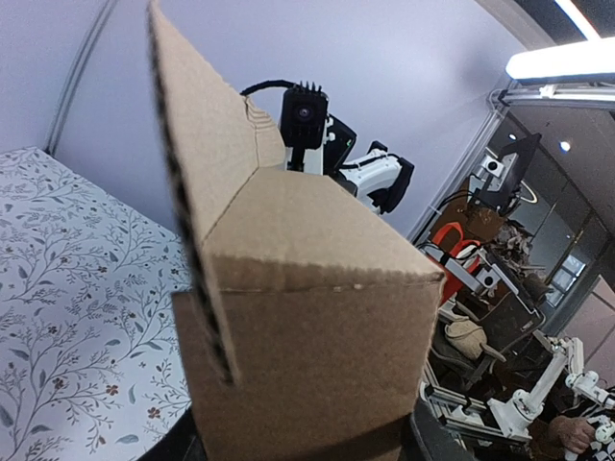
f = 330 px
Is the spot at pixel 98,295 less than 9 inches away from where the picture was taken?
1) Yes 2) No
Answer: 2
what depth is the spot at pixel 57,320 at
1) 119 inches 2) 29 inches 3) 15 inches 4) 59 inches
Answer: 3
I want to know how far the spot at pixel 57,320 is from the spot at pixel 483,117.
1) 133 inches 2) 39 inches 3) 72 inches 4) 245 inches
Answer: 2
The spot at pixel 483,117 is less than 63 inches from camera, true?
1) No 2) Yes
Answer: 2
